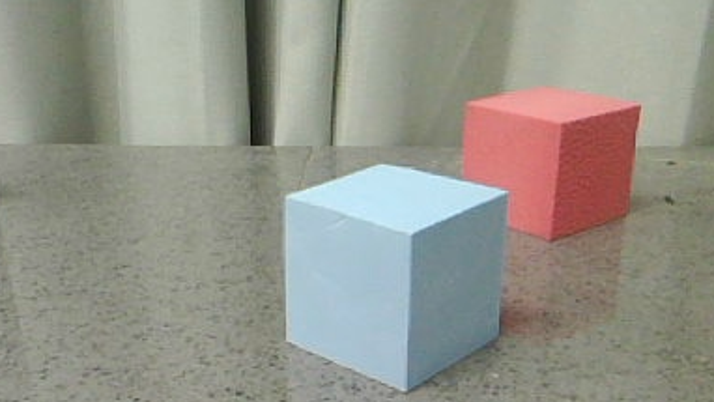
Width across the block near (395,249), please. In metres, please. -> 0.081 metres.
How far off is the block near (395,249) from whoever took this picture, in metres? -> 0.312 metres.
